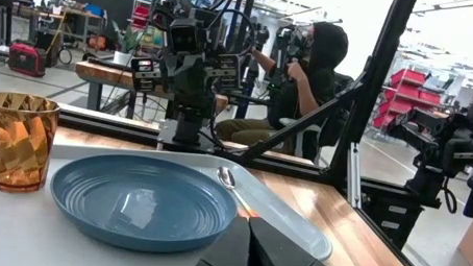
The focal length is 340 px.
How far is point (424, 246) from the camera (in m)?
2.795
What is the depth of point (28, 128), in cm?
41.8
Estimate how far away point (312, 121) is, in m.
0.754
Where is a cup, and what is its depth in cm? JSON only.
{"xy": [20, 115], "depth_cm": 40.6}
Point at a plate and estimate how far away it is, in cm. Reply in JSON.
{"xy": [145, 203], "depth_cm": 49.8}
